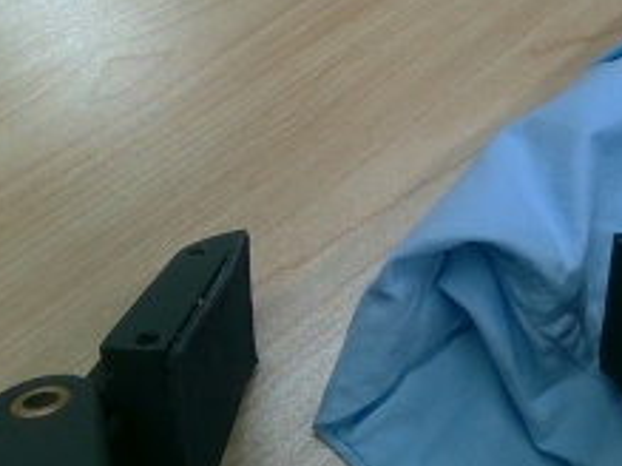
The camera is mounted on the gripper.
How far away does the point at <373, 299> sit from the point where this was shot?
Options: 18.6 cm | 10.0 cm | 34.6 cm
10.0 cm
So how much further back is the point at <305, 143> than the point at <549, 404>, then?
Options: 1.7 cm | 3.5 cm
3.5 cm
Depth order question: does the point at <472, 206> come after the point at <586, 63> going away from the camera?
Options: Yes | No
No
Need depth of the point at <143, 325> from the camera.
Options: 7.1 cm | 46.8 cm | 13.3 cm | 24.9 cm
7.1 cm
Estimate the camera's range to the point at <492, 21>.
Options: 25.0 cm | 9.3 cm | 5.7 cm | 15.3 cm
15.3 cm
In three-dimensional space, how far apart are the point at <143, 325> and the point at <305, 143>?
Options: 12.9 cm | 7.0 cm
7.0 cm
